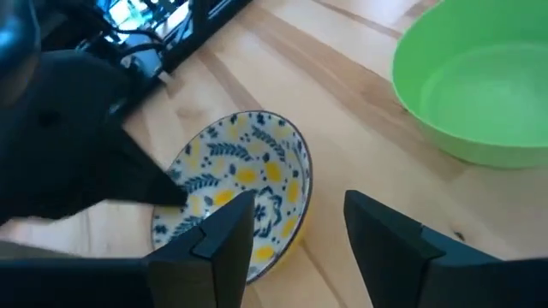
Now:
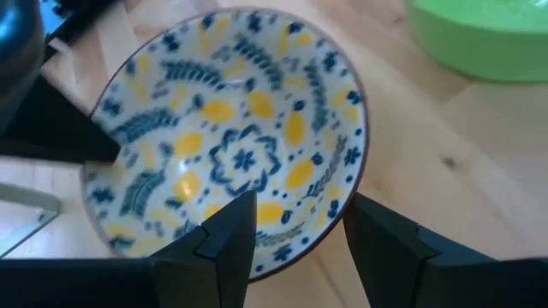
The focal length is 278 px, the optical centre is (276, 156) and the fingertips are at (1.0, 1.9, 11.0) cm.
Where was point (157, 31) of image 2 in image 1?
[199, 120]
